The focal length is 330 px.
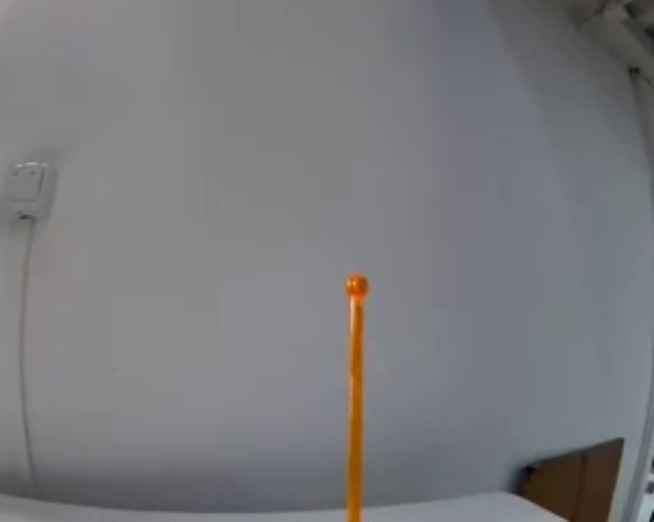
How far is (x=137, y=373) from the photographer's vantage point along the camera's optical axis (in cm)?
47.2

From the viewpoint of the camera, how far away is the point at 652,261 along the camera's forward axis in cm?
102.1

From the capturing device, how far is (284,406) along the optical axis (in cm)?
51.8

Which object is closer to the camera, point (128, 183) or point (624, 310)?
point (128, 183)

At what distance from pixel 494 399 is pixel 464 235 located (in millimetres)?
381

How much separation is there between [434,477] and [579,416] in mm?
558

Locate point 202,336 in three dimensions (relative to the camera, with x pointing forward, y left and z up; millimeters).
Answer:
(511, 204, -114)

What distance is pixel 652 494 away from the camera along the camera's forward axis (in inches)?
35.52

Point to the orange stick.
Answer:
(354,440)

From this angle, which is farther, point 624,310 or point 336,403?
point 624,310

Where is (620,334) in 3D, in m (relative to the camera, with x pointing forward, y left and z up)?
(0.858, -0.998, -0.176)

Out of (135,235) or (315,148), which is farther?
(315,148)

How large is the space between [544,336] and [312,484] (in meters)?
0.676

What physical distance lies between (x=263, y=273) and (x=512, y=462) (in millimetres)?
731

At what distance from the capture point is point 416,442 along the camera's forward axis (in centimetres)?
56.3

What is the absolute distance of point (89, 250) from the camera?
49.5 centimetres

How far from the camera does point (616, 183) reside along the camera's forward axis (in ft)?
3.201

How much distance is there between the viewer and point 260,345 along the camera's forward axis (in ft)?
1.745
